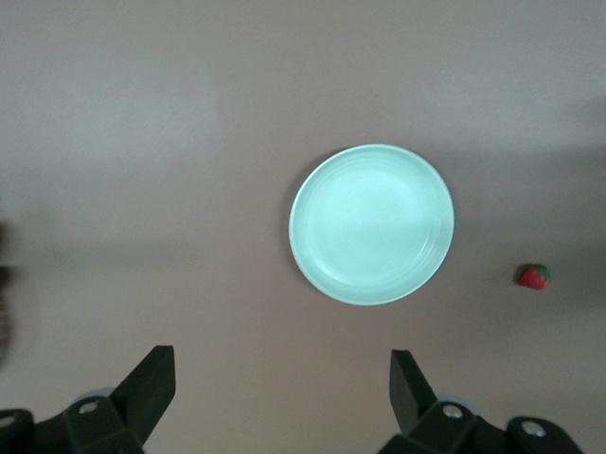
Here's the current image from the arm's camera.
camera range to point 26,113 = 42 cm
camera proximity point 130,76 vs point 554,344 = Point 130,76
Euclidean distance point 130,76 to point 227,135 = 13 cm
depth to point 227,135 = 44 cm
3D distance between point 141,315 and point 26,113 = 28 cm
